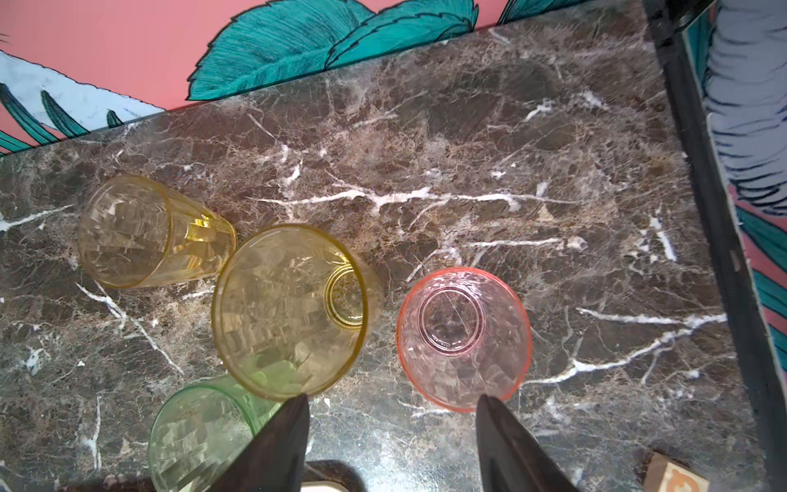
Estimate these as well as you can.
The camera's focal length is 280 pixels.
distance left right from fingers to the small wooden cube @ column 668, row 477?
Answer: right 21.8 centimeters
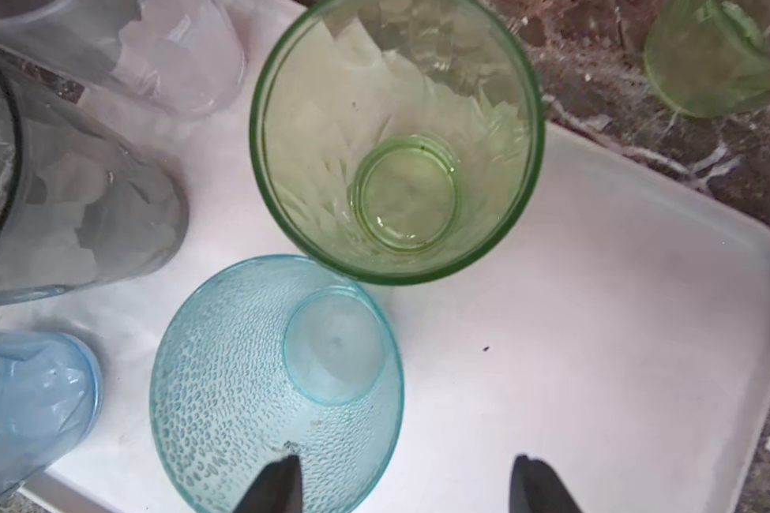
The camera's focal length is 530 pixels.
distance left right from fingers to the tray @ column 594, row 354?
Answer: right 9.7 centimeters
